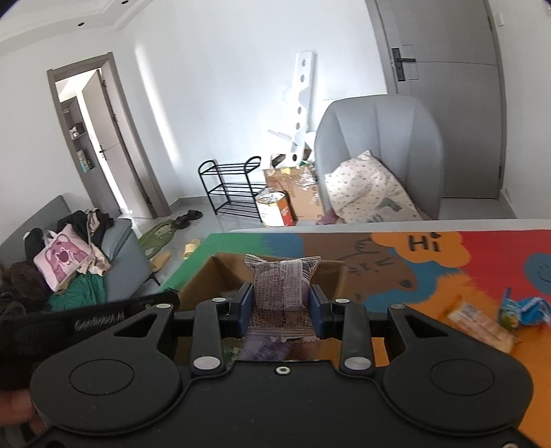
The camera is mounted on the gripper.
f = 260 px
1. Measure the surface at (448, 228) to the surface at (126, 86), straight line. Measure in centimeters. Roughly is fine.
301 centimeters
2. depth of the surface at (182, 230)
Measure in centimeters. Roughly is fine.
233 centimeters
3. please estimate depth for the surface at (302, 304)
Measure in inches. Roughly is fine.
5 inches
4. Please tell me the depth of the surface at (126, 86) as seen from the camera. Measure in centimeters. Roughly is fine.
208 centimeters
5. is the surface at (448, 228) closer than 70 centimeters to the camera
yes
